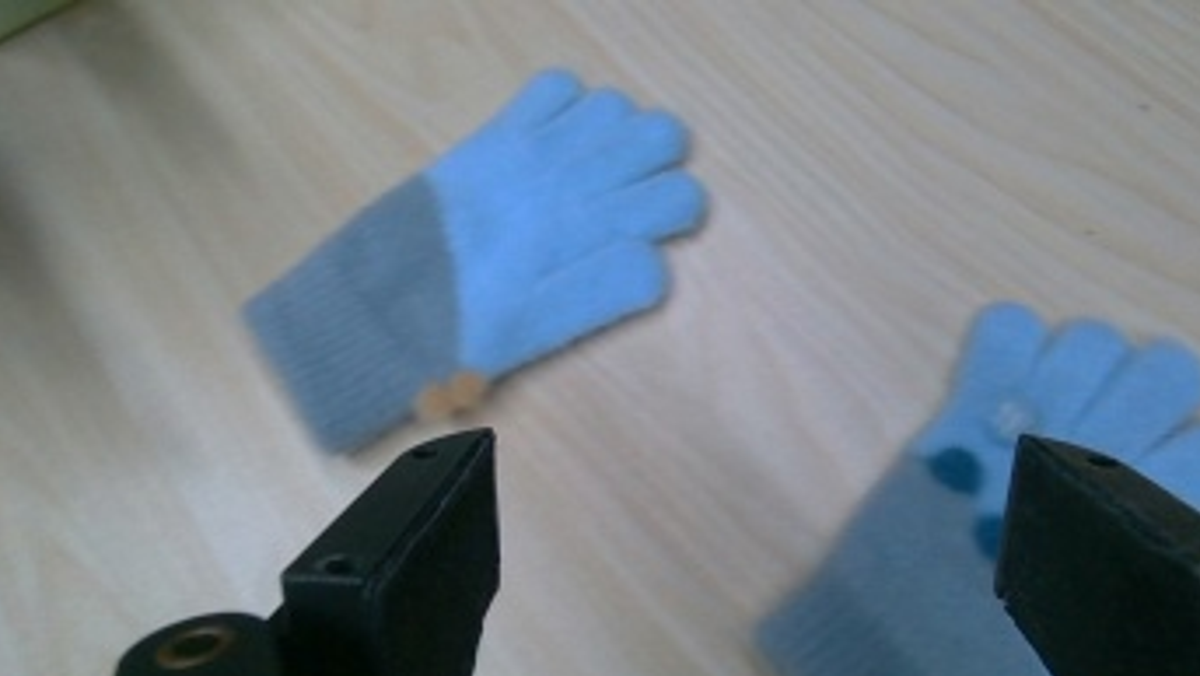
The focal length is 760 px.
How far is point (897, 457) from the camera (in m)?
0.201
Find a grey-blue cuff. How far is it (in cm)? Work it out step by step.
Position in the image: (351, 320)
Opposite edges: (285, 379), (451, 269)
Size in pixels = sqrt((451 - 285)^2 + (379 - 269)^2) = 199 px
True size: about 5.4 cm
Depth = focal length * true size / size in pixels = 760 * 5.4 / 199 = 20.6 cm
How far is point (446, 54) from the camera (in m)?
0.258
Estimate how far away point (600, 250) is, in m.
0.219
